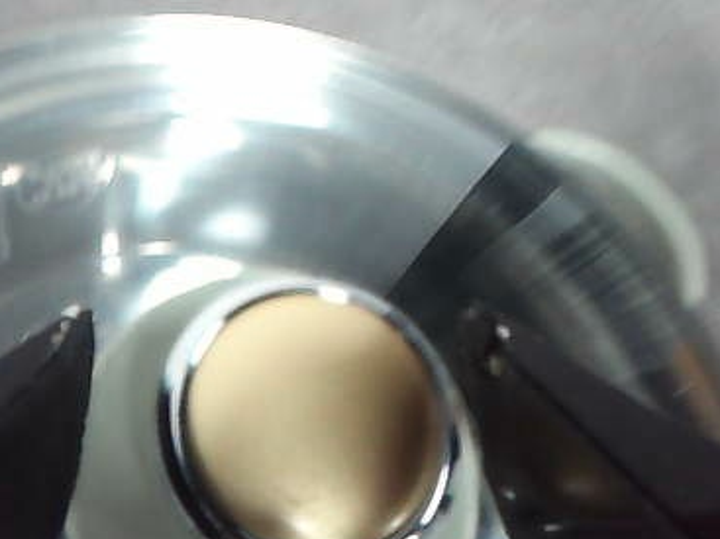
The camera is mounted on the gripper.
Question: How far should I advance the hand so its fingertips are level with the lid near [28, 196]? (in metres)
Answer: Approximately 0.090 metres.

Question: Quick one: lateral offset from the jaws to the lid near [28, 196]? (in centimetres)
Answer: 6.3 centimetres to the left.

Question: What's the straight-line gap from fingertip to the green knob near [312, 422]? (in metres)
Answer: Approximately 0.014 metres.

